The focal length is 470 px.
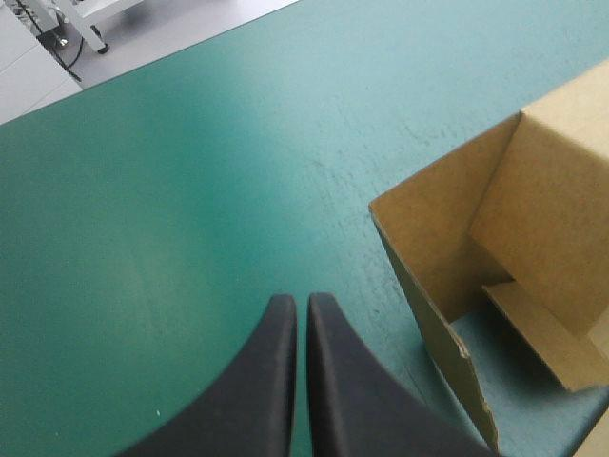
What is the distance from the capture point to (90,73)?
77.17 inches

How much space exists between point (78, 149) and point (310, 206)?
0.31 meters

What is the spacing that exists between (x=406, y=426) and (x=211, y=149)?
49.6 cm

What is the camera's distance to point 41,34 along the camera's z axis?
2032 mm

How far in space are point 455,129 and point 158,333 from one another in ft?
1.16

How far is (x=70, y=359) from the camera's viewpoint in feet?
1.49

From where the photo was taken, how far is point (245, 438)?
2.41 inches

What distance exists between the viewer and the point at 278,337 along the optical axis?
0.09 m

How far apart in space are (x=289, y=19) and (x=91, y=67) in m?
1.65

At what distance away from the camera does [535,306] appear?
1.212 ft

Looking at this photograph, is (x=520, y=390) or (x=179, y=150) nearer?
(x=520, y=390)

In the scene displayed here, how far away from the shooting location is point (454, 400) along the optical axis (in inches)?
14.35

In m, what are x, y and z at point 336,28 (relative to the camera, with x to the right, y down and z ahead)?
(0.044, -0.218, 0.583)

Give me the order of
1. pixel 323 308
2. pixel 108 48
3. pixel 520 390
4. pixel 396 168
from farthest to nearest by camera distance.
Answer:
pixel 108 48 > pixel 396 168 > pixel 520 390 > pixel 323 308

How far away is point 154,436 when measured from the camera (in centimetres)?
6.2

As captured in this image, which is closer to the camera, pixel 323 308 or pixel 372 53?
pixel 323 308

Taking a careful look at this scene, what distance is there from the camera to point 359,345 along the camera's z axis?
0.298 ft

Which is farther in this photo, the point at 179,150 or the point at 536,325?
the point at 179,150

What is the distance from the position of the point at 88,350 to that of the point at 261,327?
42.0cm

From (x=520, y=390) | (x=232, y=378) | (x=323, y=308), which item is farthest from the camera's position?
(x=520, y=390)

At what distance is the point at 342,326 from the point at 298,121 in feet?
1.47

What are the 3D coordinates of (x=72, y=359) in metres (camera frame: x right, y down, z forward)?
(-0.216, 0.147, 0.452)

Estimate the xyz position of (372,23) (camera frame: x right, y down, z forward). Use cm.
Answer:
(8.7, -22.0, 57.3)
